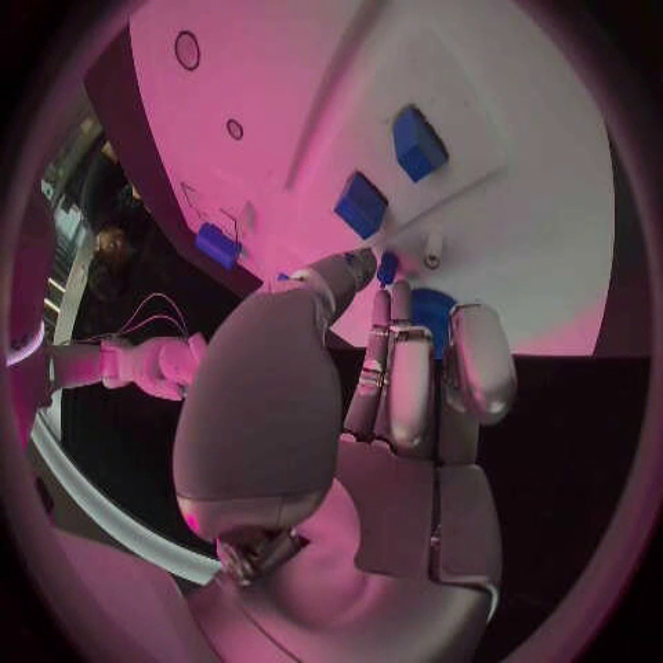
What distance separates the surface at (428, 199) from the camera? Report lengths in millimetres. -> about 76 millimetres
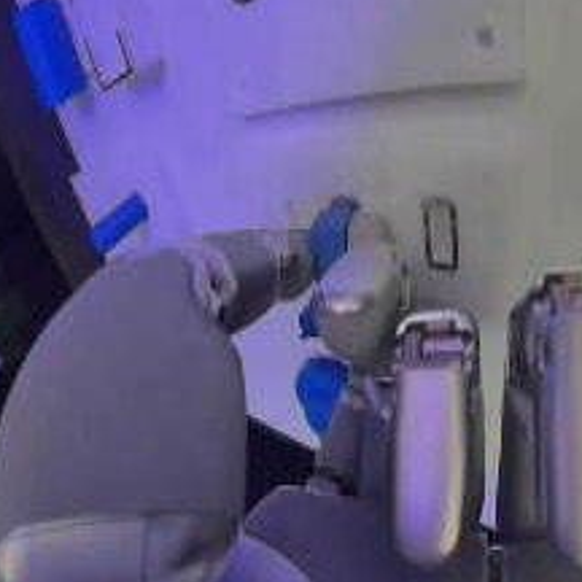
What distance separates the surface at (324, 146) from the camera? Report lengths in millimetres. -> about 135 millimetres
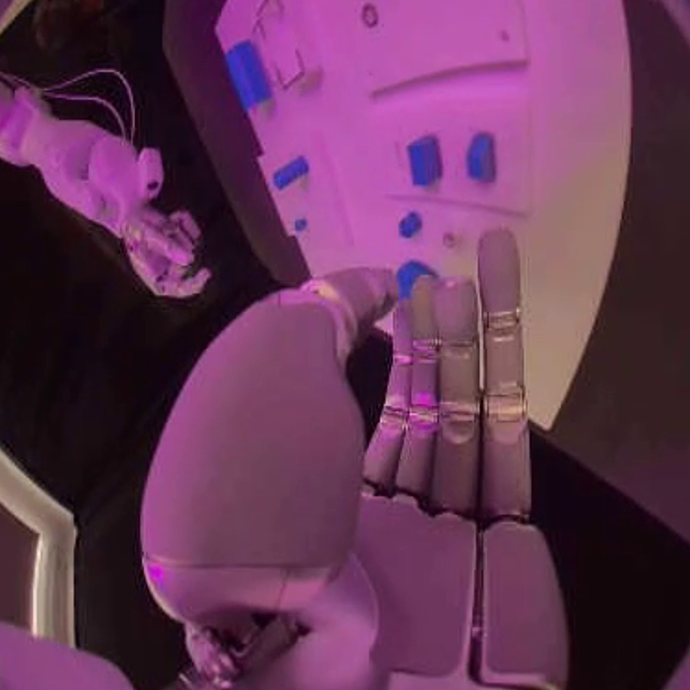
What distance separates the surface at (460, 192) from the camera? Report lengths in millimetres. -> about 143 millimetres
